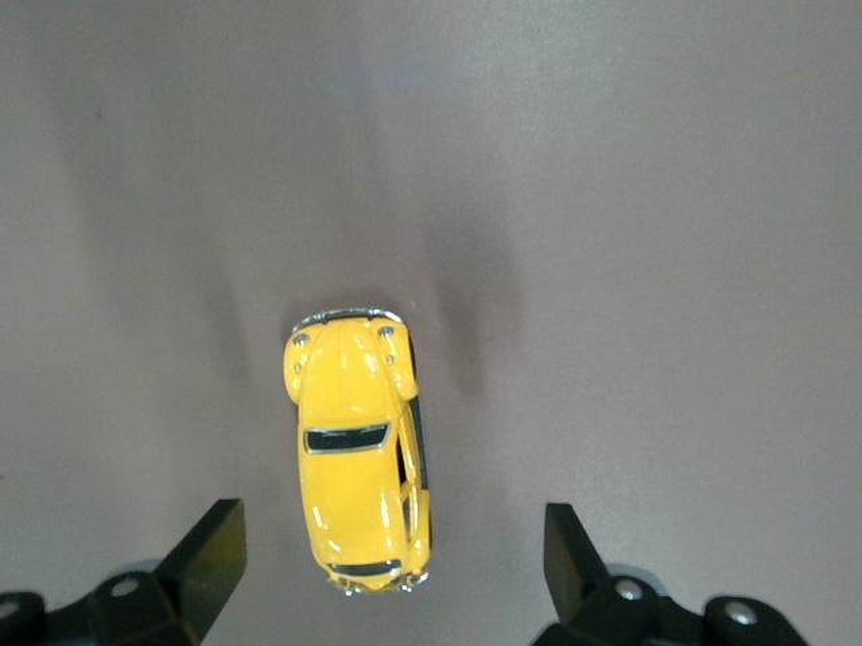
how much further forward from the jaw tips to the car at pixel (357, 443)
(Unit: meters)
0.011 meters
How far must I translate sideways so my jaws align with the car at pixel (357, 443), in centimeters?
1.4 centimeters to the left
